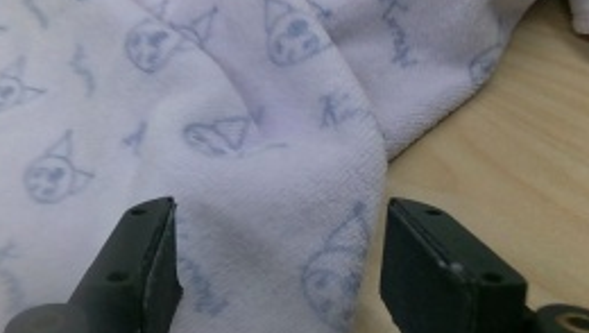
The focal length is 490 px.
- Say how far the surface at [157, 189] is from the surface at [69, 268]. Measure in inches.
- Roughly 1.7 in.
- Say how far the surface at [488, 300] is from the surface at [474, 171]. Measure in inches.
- Roughly 3.5 in.
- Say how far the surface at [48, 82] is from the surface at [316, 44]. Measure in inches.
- Roughly 4.5 in.
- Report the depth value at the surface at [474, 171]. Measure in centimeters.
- Approximately 15.6 cm.
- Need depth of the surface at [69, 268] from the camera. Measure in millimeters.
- The depth is 151 mm.
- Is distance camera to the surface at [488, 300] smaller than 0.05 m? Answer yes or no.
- No
